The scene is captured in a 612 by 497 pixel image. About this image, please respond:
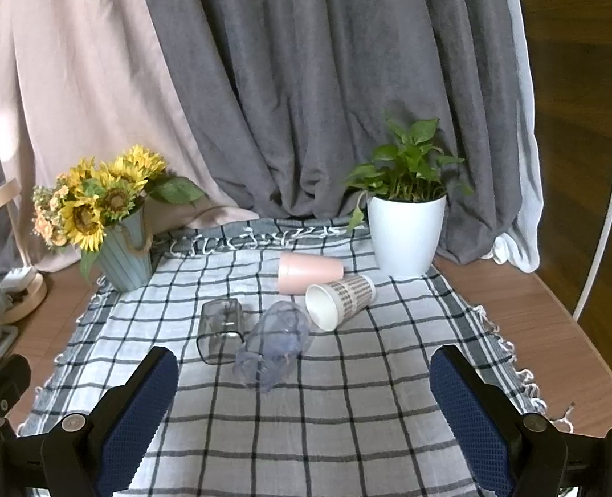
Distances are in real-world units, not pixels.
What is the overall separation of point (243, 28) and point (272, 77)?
0.373ft

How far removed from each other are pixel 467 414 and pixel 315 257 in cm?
49.8

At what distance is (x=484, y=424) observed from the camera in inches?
2.90

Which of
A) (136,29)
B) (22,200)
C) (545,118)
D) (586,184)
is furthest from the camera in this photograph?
(22,200)

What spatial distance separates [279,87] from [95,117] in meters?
0.400

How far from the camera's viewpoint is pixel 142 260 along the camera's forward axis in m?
0.647

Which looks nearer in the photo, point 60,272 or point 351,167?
point 351,167

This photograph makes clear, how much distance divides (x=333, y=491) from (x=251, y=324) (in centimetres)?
29.9

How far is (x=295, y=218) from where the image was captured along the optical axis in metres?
0.789

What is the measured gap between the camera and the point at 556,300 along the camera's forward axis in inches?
19.92

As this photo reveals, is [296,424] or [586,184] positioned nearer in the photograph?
[296,424]

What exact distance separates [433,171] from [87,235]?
0.577 metres

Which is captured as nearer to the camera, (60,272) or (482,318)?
(482,318)

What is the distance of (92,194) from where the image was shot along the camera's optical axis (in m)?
0.489

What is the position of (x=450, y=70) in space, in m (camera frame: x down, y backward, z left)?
(-0.303, -0.508, -0.247)

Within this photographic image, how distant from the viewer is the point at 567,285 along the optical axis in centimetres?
48.0

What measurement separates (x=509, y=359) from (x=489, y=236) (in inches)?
10.40

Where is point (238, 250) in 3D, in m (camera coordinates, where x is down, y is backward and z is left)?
(0.004, -0.745, 0.145)

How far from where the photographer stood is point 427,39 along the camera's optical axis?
0.500m

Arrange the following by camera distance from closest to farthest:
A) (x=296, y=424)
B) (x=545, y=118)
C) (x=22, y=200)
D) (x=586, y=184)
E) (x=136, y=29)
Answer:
(x=296, y=424), (x=586, y=184), (x=545, y=118), (x=136, y=29), (x=22, y=200)

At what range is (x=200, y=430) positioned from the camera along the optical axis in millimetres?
373

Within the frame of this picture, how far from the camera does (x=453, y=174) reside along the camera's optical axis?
0.596 meters

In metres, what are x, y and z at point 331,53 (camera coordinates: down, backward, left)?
(-0.346, -0.552, -0.047)
